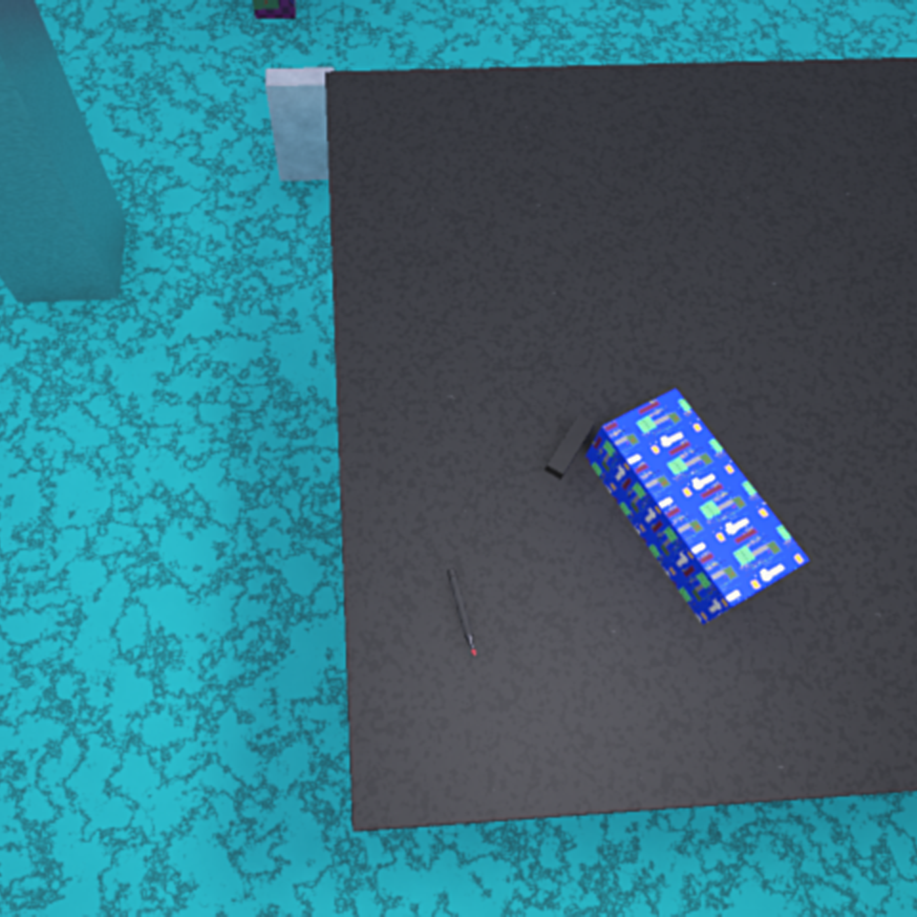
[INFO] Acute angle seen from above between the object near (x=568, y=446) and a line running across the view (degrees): 59
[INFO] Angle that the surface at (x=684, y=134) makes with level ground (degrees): 0
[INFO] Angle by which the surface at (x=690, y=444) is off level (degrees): 0
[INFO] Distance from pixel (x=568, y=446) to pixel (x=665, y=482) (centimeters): 13.7
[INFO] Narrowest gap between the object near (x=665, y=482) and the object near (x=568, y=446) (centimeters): 1.1
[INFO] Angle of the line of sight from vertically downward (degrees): 25
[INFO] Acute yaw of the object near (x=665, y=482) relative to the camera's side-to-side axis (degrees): 60
